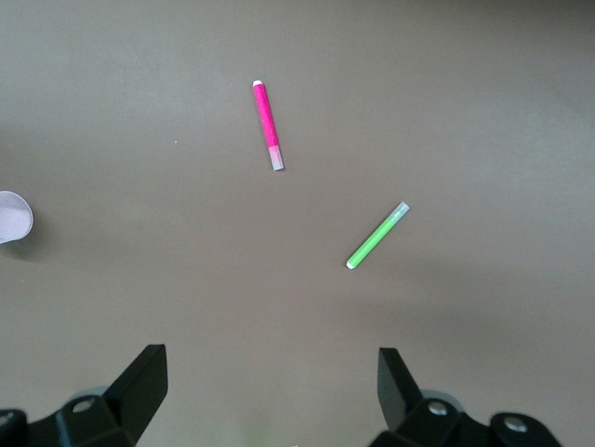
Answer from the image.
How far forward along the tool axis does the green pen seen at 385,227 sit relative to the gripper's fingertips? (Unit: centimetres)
39.0cm along the approach axis.

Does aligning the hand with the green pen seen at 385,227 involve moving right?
Yes

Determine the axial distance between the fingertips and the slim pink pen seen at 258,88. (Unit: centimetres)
Still 39.1cm.

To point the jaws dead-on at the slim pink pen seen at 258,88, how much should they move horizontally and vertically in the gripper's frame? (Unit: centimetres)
Aligning the claw with the slim pink pen seen at 258,88 in the gripper frame takes 4.6cm to the left and 21.5cm up.

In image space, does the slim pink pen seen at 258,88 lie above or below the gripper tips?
In the photo, the slim pink pen seen at 258,88 is above the gripper tips.

